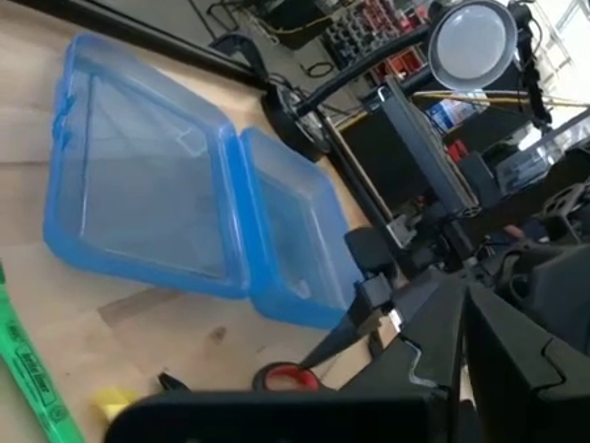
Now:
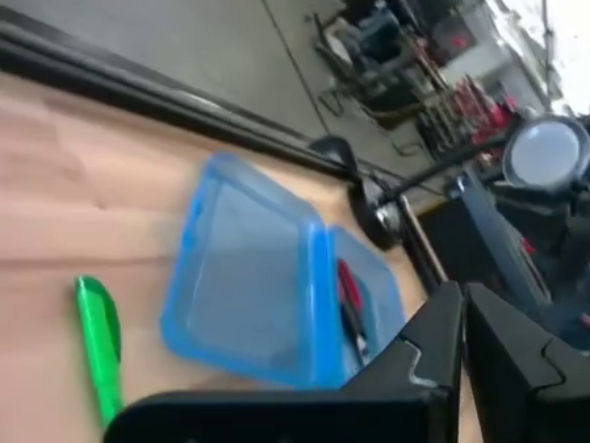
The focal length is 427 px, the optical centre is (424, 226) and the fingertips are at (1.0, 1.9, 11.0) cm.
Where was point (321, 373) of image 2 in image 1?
[255, 285]
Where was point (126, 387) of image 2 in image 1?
[17, 308]
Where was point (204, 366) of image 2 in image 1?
[114, 279]
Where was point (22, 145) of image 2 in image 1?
out of view
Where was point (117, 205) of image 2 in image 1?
out of view
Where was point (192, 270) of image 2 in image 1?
[74, 176]
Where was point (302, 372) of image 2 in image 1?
[234, 284]
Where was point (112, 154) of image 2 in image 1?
out of view
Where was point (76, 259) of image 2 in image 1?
out of view
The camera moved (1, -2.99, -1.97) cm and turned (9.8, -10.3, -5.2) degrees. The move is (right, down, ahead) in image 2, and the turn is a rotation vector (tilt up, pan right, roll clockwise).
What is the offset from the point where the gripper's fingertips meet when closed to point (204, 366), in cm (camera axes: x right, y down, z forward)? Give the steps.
In image 1: (114, 279)
Lens distortion: small
With the camera's turn undone = (114, 279) rotated by (-9.8, 10.3, 5.2) degrees = (206, 322)
Parallax in y = 322 − 366 = -44 px
Pixels from centre = 322 − 226 = 96 px
Depth = (focal length × move down − pixels from centre × move ahead) ÷ parallax = (427 × (-2.99) − 96 × (-1.97)) ÷ (-44) = (-1276.73 − (-189.12)) ÷ (-44) = -1087.61 ÷ (-44) = 24.7 cm
Right of the camera = (x − centre x) × depth ÷ focal length = (204 − 424) × 24.7 ÷ 427 = -12.7 cm
Down from the camera = (y − centre y) × depth ÷ focal length = (366 − 226) × 24.7 ÷ 427 = 8.1 cm
From the fingertips = (right, down, depth) − fingertips = (-12.7, 8.1, 24.7) − (1.0, 1.9, 11.0) = (-13.7, 6.2, 13.7) cm
Between the fingers? no
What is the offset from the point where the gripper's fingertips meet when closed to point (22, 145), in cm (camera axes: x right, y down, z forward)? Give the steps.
In image 1: out of view, so can't triangulate
Estimated depth ≈ 22.5 cm
Right of the camera ≈ -21.4 cm
Down from the camera ≈ -4.3 cm
From the fingertips = (right, down, depth) − fingertips = (-21.4, -4.3, 22.5) − (1.0, 1.9, 11.0) = (-22.4, -6.2, 11.5) cm
Between the fingers? no
